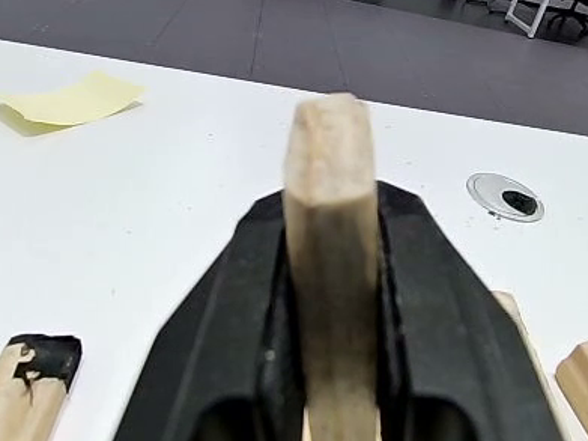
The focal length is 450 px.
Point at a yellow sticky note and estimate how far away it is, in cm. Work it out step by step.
Position in the image: (100, 95)
Edges: (21, 114), (137, 86)
Apparent span = sqrt((137 - 21)**2 + (114 - 86)**2) = 119 px
Actual span ~ 8.2 cm
Distance from the camera = focal length * actual span / apparent span = 450 * 8.2 / 119 = 31.0 cm
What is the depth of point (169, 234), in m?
0.245
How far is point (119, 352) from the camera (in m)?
0.184
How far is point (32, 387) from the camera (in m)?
0.158
